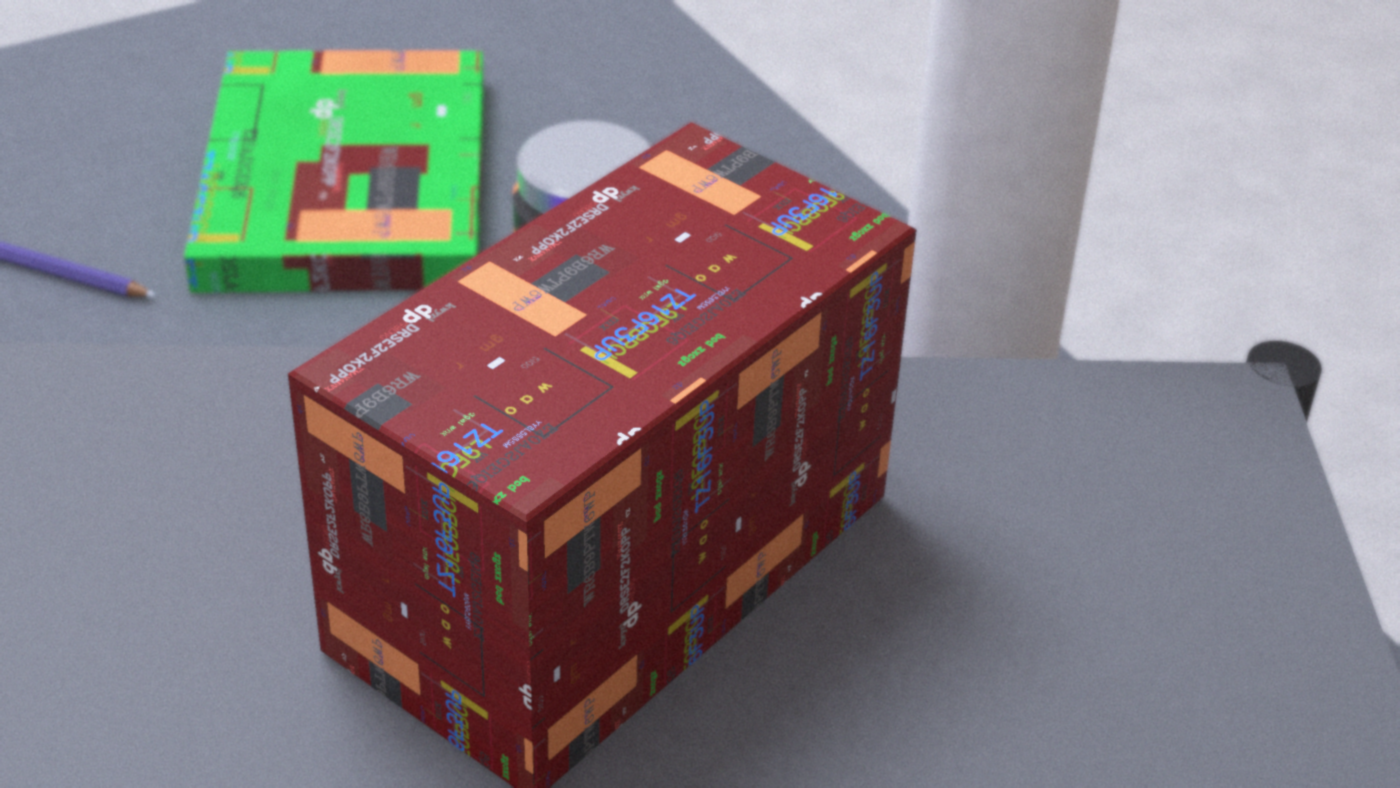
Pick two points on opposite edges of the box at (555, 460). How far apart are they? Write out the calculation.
True size ≈ 14.7 cm
Opposite edges: (330, 657), (855, 200)
Apparent size = √((855 − 330)² + (657 − 200)²) = 696 px
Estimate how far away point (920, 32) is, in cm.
254.6
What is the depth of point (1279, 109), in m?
2.437
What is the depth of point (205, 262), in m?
0.981
